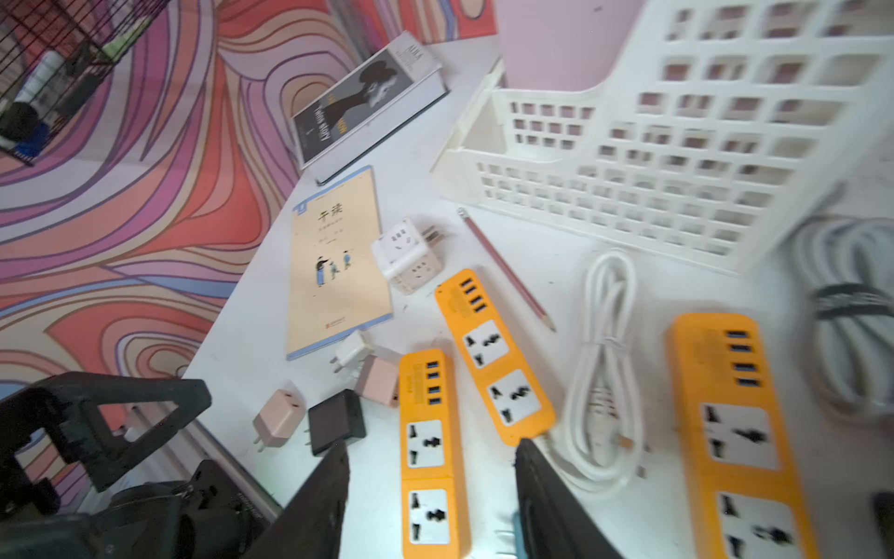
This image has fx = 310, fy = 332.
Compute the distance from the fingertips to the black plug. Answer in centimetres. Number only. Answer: 26.6
